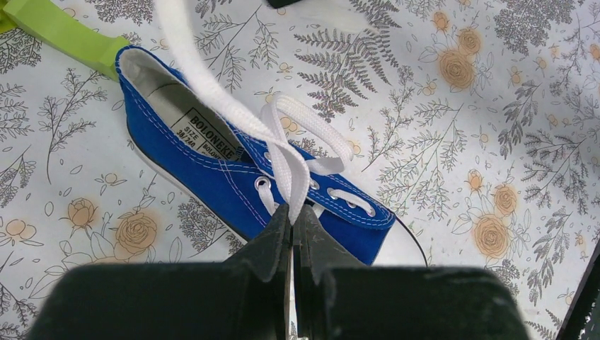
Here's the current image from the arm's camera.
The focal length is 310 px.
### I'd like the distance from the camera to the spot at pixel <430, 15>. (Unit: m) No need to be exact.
Roughly 0.32 meters

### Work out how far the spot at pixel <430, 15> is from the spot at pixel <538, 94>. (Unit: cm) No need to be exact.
Roughly 15 centimeters

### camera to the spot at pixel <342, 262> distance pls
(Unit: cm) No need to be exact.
Roughly 8 centimeters

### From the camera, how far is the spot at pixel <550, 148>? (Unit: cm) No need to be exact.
Roughly 33 centimeters

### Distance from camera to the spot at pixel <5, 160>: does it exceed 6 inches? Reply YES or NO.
YES

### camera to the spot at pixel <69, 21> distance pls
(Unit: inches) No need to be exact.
Roughly 9 inches

